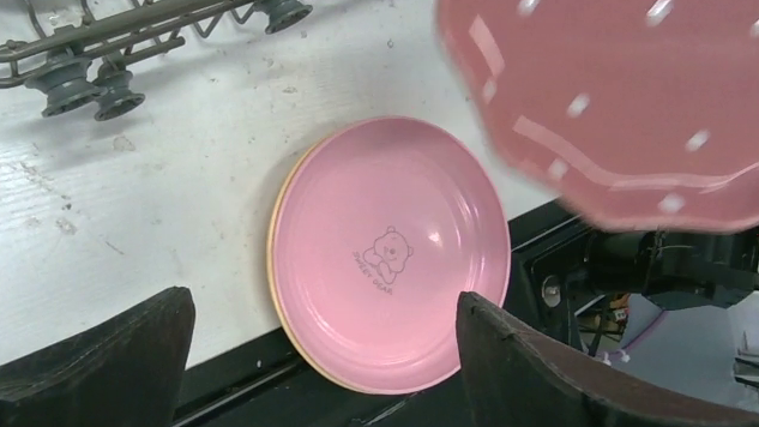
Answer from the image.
[request] If only the left half of the picture were blacked out, would the rack at <66, 54> be mostly blacked out too?
[a] yes
[b] no
[reply] a
[request] Sorting the image centre and the rack at <66, 54> by x ascending, which comes first, the object or the centre?
[a] the object
[b] the centre
[reply] a
